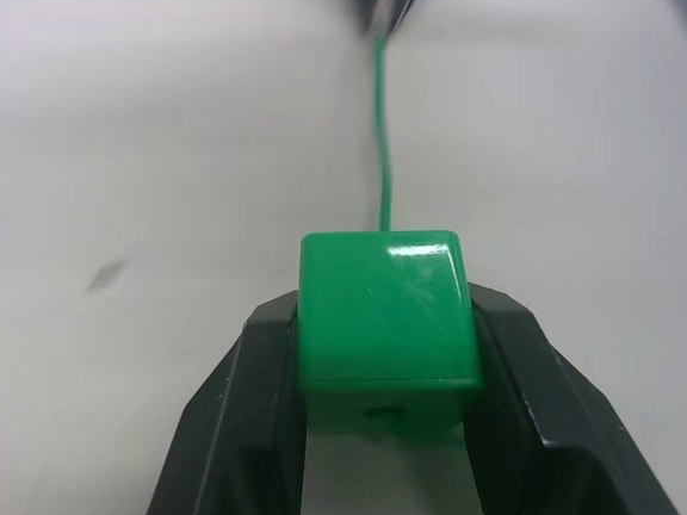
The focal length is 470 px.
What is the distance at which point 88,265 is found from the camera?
0.11 metres

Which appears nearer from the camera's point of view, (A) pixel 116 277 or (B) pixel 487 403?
(B) pixel 487 403

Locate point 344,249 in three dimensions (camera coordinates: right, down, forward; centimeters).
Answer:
(0.0, -0.1, 7.9)

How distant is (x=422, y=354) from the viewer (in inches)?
2.72

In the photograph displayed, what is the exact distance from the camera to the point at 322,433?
3.39 inches

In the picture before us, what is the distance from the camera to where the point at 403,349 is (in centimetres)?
6.9

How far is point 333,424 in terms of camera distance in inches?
3.27

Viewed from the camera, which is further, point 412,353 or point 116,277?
point 116,277

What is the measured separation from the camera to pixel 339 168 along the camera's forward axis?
11.6 cm

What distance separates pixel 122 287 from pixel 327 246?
0.181 ft

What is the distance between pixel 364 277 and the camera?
0.249ft

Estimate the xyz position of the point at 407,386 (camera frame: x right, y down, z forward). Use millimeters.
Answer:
(9, 19, 67)

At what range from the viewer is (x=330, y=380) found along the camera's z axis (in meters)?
0.07

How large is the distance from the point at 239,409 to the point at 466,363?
1.29 inches

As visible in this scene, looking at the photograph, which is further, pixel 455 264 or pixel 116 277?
pixel 116 277

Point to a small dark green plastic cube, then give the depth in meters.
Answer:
(387, 326), 0.071 meters
